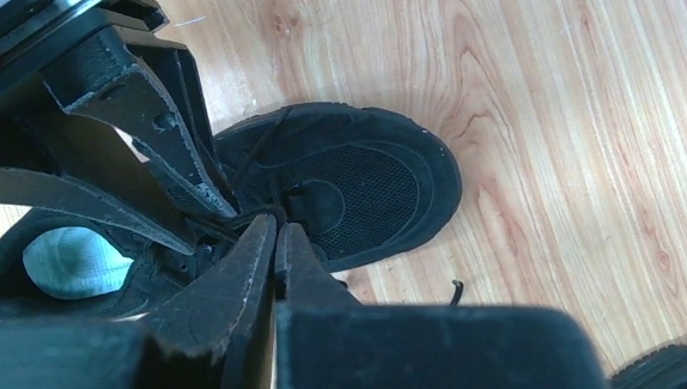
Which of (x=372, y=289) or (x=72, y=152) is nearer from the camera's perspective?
(x=72, y=152)

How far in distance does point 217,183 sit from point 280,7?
172mm

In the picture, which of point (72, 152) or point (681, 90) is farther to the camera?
point (681, 90)

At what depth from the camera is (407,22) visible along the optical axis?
318 mm

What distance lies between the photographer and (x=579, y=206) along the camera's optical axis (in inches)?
12.58

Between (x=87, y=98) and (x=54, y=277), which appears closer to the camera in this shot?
(x=87, y=98)

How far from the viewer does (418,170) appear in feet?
0.89

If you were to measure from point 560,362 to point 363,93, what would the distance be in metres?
0.30

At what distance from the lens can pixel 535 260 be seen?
32.7cm

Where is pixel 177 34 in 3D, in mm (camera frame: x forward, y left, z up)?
(338, 114, 110)

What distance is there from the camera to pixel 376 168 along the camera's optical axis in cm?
27.1

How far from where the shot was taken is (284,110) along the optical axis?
0.31 meters

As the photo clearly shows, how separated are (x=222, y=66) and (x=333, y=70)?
76 millimetres

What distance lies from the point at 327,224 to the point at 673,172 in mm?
204

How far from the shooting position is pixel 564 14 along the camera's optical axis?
30.6 centimetres

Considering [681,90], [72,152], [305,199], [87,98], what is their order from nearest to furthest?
1. [87,98]
2. [72,152]
3. [305,199]
4. [681,90]

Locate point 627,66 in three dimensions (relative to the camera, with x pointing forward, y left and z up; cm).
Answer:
(30.5, -16.3, 7.4)

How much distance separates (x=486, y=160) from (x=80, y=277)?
0.865ft

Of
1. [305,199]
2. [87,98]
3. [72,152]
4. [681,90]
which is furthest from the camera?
[681,90]

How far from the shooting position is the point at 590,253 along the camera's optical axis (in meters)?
0.32

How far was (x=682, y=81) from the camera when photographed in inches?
11.92

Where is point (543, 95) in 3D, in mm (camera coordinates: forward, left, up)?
(313, -119, 60)

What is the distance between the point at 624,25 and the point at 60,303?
0.36 meters
